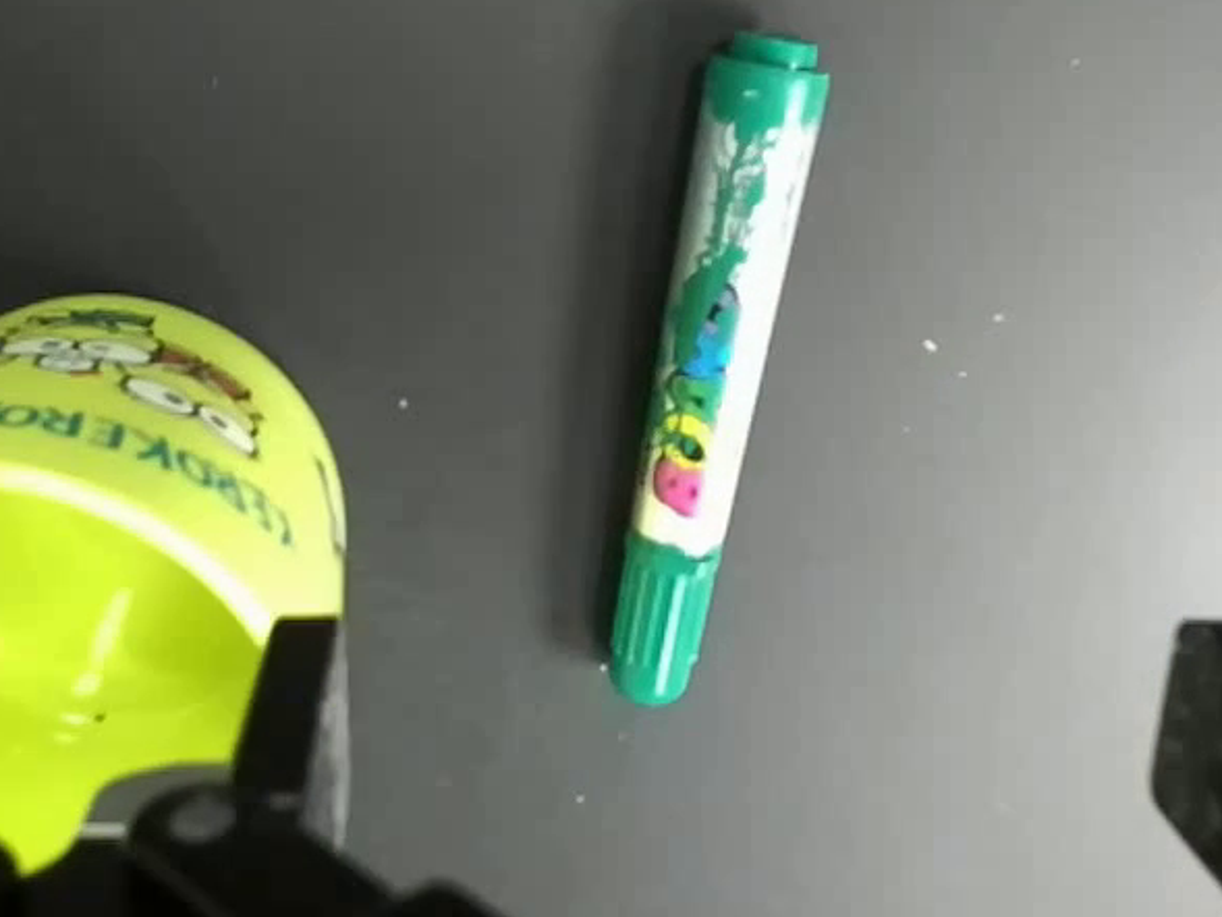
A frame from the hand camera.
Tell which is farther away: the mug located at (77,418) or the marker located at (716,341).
marker
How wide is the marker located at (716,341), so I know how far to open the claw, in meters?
0.018
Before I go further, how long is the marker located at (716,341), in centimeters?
11.9
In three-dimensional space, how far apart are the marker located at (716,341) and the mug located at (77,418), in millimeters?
109
